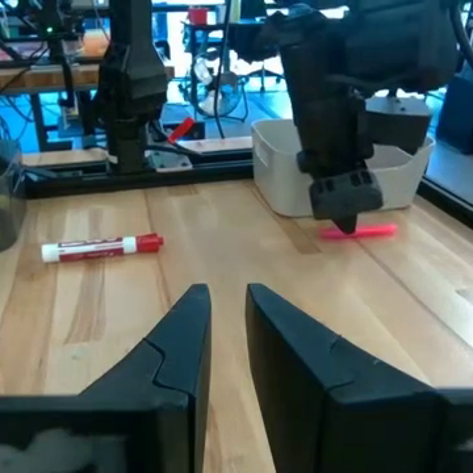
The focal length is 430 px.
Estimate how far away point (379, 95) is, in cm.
39.1
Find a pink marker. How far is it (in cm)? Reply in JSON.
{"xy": [382, 230], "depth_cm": 46.8}
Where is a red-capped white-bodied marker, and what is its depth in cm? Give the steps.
Pixel: (146, 243)
Edges: (43, 254), (163, 241)
Span in pixels = sqrt((163 - 43)**2 + (254 - 241)**2) = 121 px
Actual span ~ 11.9 cm
Depth = focal length * actual span / span in pixels = 430 * 11.9 / 121 = 42.3 cm
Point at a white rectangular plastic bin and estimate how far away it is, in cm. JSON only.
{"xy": [285, 191], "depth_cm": 49.2}
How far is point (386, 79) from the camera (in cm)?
32.1
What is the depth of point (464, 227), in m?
0.479
